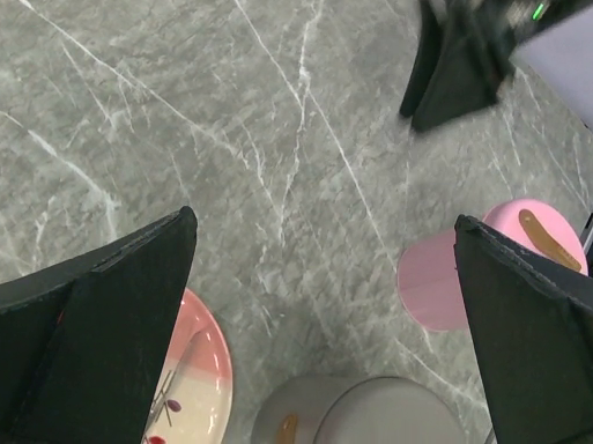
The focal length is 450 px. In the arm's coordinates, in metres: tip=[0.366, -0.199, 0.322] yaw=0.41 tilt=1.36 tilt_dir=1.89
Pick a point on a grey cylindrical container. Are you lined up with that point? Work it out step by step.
Grey cylindrical container: at (311, 409)
Where the gripper would land if it went straight down: (199, 325)
Gap right in the picture ≈ 0.071 m
Gap up in the picture ≈ -0.062 m
Picture right, in the arm's axes = (cos(yaw), sin(yaw)) = (cos(0.41), sin(0.41)) = (0.917, 0.399)
Picture up, in the arm's axes = (-sin(yaw), cos(yaw)) = (-0.399, 0.917)
Move = gap right × picture right + gap up × picture up = 0.071 × (0.917, 0.399) + (-0.062) × (-0.399, 0.917) = (0.090, -0.029) m
Goal = tip + move = (0.366, -0.199) + (0.090, -0.029) = (0.456, -0.228) m
Distance to move = √(0.090² + (-0.029)²) = 0.095 m
Lined up (within 0.02 m)? 0.095 ≥ 0.02, so no
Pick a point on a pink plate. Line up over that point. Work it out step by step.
Pink plate: at (190, 408)
Where the gripper would land if it went straight down: (199, 325)
Gap right in the picture ≈ 0.002 m
Gap up in the picture ≈ -0.065 m
Picture right, in the arm's axes = (cos(yaw), sin(yaw)) = (cos(0.41), sin(0.41)) = (0.917, 0.399)
Picture up, in the arm's axes = (-sin(yaw), cos(yaw)) = (-0.399, 0.917)
Move = gap right × picture right + gap up × picture up = 0.002 × (0.917, 0.399) + (-0.065) × (-0.399, 0.917) = (0.028, -0.059) m
Goal = tip + move = (0.366, -0.199) + (0.028, -0.059) = (0.394, -0.258) m
Distance to move = √(0.028² + (-0.059)²) = 0.065 m
Lined up already (within 0.02 m)? 0.065 ≥ 0.02, so no
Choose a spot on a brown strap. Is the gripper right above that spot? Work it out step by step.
Brown strap: at (532, 227)
Where the gripper would land if it went straight down: (199, 325)
Gap right in the picture ≈ 0.248 m
Gap up in the picture ≈ 0.080 m
Picture right, in the arm's axes = (cos(yaw), sin(yaw)) = (cos(0.41), sin(0.41)) = (0.917, 0.399)
Picture up, in the arm's axes = (-sin(yaw), cos(yaw)) = (-0.399, 0.917)
Move = gap right × picture right + gap up × picture up = 0.248 × (0.917, 0.399) + 0.080 × (-0.399, 0.917) = (0.195, 0.172) m
Goal = tip + move = (0.366, -0.199) + (0.195, 0.172) = (0.561, -0.027) m
Distance to move = √(0.195² + 0.172²) = 0.260 m
Lined up (within 0.02 m)? 0.260 ≥ 0.02, so no
